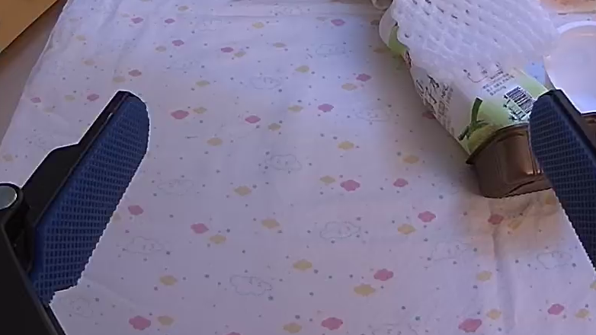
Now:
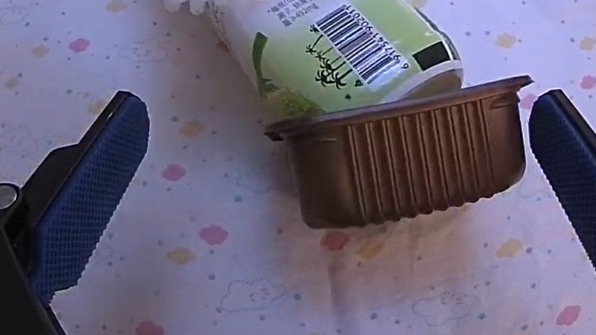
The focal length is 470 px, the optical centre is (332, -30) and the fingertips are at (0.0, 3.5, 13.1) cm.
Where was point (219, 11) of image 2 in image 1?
[452, 88]
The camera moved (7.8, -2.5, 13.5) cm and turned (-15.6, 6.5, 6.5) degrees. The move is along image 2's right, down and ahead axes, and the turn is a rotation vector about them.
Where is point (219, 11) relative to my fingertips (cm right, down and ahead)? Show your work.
Match in image 1: (452, 88)
Lens distortion: small
Without the rotation = (452, 88) rotated by (15.6, -6.5, -6.5) degrees = (399, -54)
Shift in x = 399 − 219 = 180 px
Pixels from centre = 399 − 332 = 67 px
Depth = (focal length × move right − pixels from centre × move ahead) ÷ shift = (470 × 7.8 − 67 × 13.5) ÷ 180 = (3666 − 904.5) ÷ 180 = 2761.5 ÷ 180 = 15.3 cm
Right of the camera = (x − centre x) × depth ÷ focal length = (219 − 332) × 15.3 ÷ 470 = -3.7 cm
Down from the camera = (y − centre y) × depth ÷ focal length = (11 − (-30)) × 15.3 ÷ 470 = 1.3 cm
From the fingertips = (right, down, depth) − fingertips = (-3.7, 1.3, 15.3) − (0.0, 3.5, 13.1) = (-3.7, -2.2, 2.2) cm
Between the fingers? no
